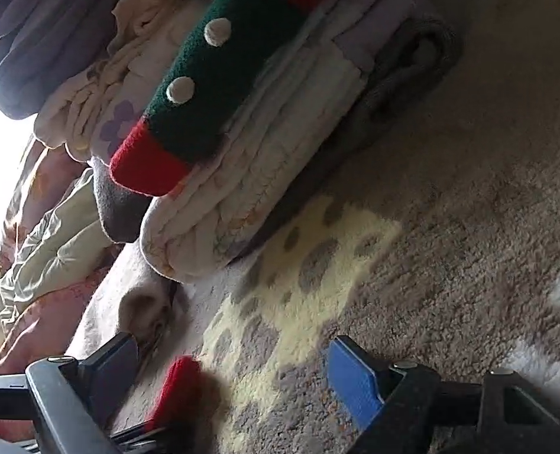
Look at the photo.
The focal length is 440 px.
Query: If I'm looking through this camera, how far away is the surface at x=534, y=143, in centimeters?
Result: Roughly 13.3 centimeters.
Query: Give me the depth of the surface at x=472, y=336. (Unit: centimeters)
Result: Roughly 11.9 centimeters.
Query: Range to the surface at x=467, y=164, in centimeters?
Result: Roughly 15.9 centimeters.
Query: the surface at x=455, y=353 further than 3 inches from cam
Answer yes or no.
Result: Yes.
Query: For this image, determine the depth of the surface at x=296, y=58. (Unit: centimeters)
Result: Roughly 19.3 centimeters.
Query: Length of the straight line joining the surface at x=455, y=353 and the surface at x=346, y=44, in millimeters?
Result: Roughly 143 millimeters.
